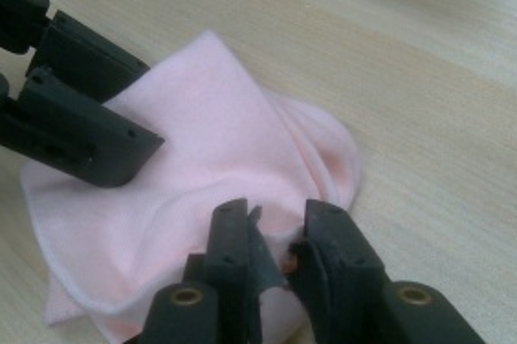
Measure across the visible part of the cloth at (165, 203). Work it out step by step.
Physical size ≈ 9.9 cm
Opposite edges: (49, 291), (301, 102)
Apparent size = √((301 - 49)² + (291 - 102)²) = 315 px
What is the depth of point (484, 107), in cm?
12.7
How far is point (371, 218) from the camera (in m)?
0.123
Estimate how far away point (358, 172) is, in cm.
12.7
